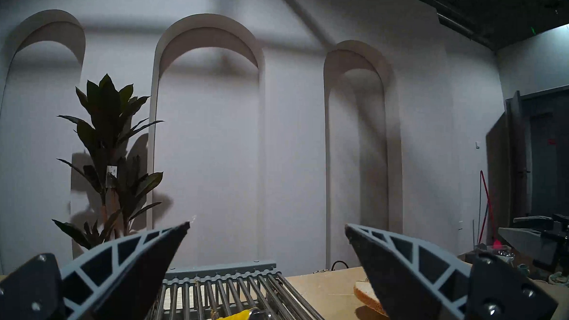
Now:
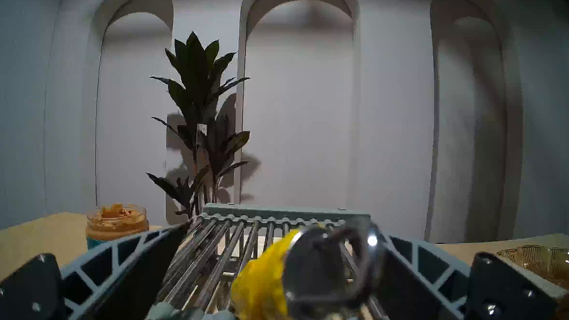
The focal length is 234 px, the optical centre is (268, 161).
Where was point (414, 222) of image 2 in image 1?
[317, 244]
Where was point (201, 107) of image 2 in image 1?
[111, 148]
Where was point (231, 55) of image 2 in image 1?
[145, 98]
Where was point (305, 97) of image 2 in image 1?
[216, 138]
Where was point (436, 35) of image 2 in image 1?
[327, 85]
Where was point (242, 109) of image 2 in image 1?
[154, 151]
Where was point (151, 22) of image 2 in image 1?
[61, 53]
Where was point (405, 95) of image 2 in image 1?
[302, 138]
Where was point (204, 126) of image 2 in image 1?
[114, 168]
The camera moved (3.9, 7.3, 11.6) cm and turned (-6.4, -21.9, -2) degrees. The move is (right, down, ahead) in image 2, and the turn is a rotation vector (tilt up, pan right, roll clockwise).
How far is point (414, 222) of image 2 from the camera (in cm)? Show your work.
Same point in image 1: (317, 244)
Lens distortion: too large to triangulate
Depth by eye ≈ 145.6 cm
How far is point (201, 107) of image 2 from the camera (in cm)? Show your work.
Same point in image 1: (111, 148)
Lens distortion: too large to triangulate
Depth by eye ≈ 140.0 cm
